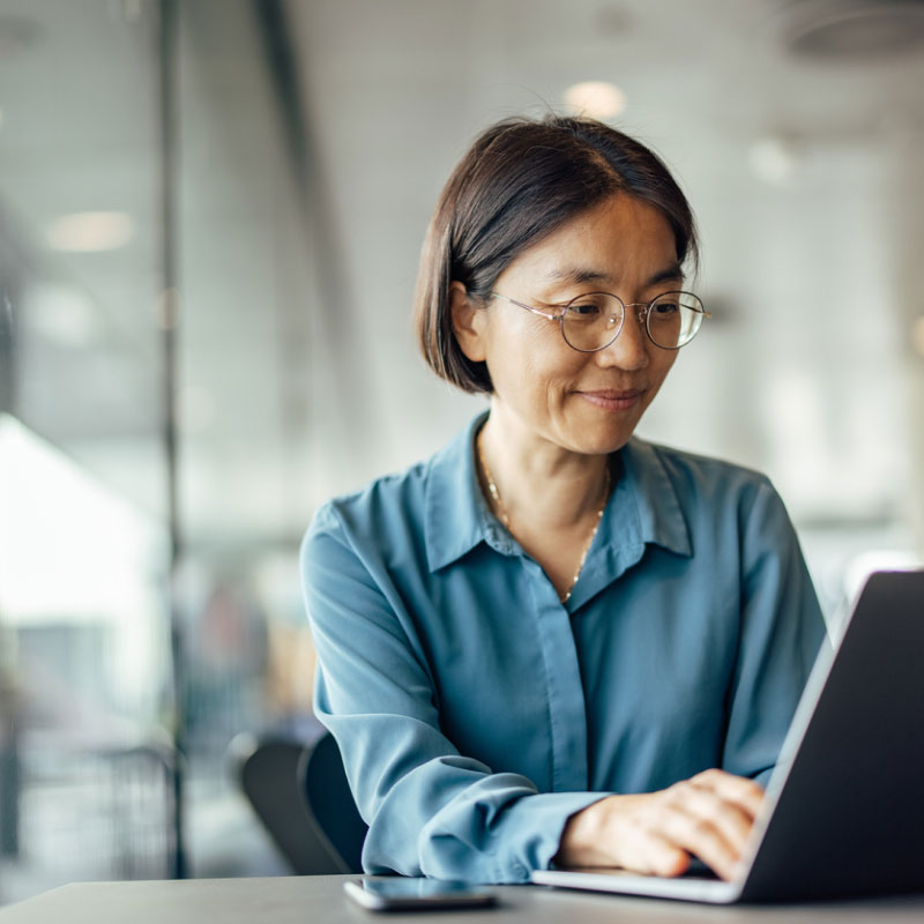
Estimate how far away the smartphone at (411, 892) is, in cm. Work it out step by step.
Edges: (346, 894), (496, 895)
Real size across the line of sight ≈ 9.4 cm
Size in the image = √((496 − 346)² + (895 − 894)²) = 150 px
Focal length ≈ 1200 px
Depth = focal length × real size / size in the image = 1200 × 9.4 / 150 = 75.2 cm
